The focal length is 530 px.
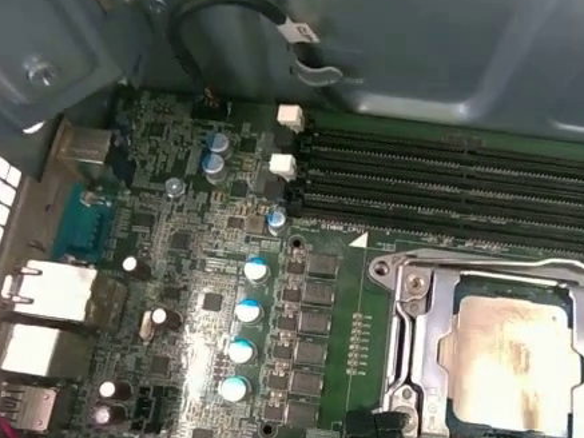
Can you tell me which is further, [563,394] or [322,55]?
[322,55]

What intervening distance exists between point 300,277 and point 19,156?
0.098 m

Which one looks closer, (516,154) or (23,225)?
(23,225)

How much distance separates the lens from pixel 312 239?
19.8 cm

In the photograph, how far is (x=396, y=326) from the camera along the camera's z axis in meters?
0.182

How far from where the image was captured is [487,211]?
19.5cm

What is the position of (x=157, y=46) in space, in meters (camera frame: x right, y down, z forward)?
(-0.046, -0.060, 0.190)

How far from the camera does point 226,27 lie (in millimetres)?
179

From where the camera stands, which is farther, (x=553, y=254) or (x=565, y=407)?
(x=553, y=254)

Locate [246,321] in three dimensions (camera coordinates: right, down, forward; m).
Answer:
(-0.015, 0.035, 0.182)

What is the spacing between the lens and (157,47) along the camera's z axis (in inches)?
7.50

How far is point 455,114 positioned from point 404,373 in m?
0.103

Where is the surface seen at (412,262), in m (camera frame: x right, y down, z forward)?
(0.044, 0.016, 0.190)

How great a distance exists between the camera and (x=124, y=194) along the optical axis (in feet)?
0.683

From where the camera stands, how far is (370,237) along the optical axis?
197mm

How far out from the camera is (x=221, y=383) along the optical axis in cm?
18.3

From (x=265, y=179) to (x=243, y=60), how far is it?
4.4 centimetres

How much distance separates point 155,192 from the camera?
20.8 centimetres

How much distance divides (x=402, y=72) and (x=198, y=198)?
0.294ft

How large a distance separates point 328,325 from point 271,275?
0.028 metres

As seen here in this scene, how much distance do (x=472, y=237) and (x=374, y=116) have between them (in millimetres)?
62
